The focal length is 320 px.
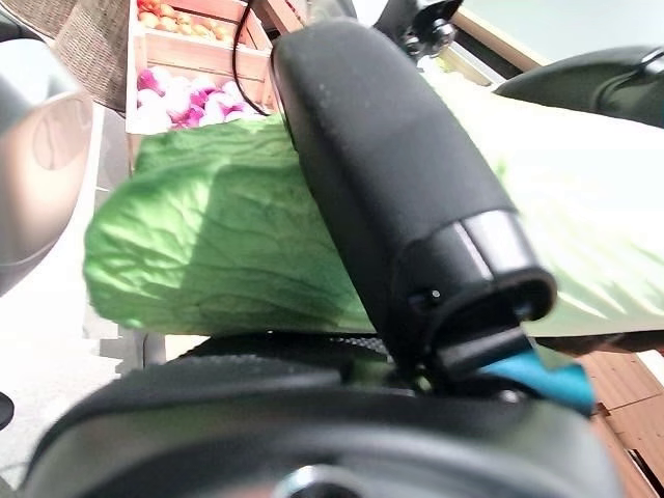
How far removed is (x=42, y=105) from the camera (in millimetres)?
226

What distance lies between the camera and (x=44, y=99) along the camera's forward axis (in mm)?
227

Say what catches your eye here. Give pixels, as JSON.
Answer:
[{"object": "leaves", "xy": [228, 258]}]
